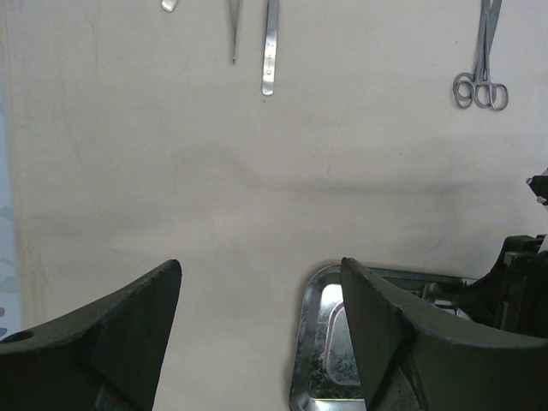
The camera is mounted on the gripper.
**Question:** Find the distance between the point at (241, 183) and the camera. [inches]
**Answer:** approximately 12.0 in

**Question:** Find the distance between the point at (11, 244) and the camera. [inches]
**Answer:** approximately 10.6 in

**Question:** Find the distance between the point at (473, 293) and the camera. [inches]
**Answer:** approximately 12.9 in

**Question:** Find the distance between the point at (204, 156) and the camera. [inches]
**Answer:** approximately 11.7 in

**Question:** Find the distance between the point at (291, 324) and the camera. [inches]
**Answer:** approximately 12.8 in

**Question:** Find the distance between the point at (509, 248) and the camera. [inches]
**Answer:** approximately 10.5 in

